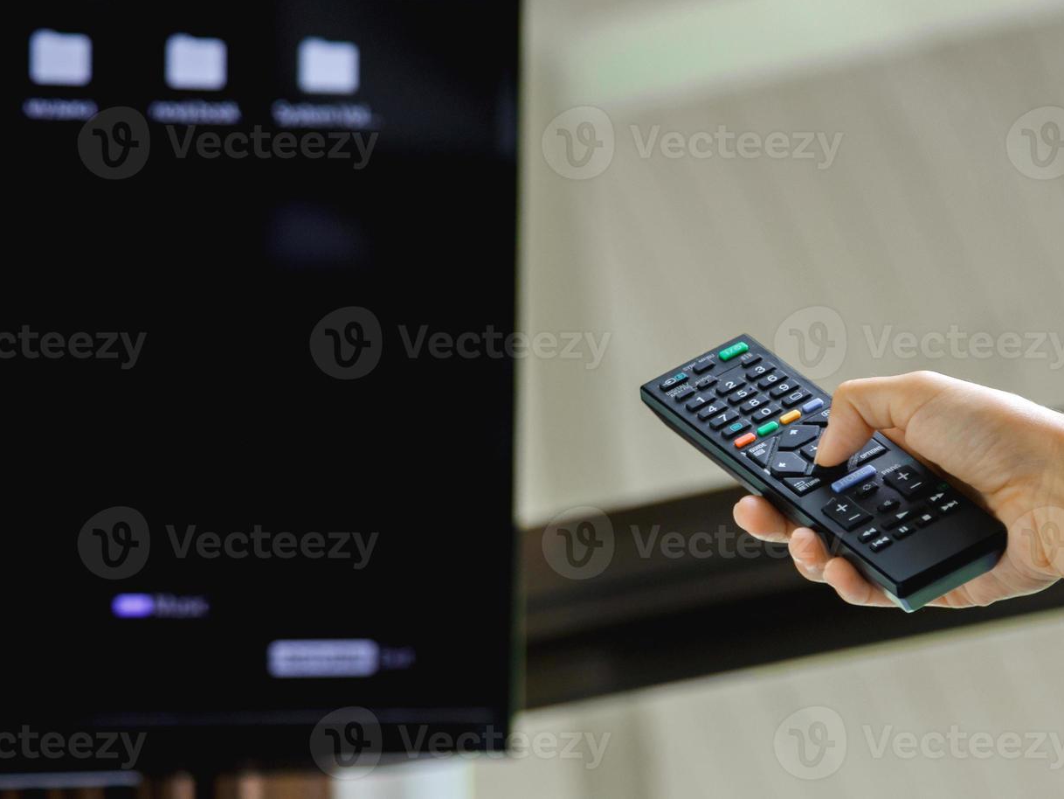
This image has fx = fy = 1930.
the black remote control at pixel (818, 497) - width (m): 0.05
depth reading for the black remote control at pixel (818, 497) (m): 0.76
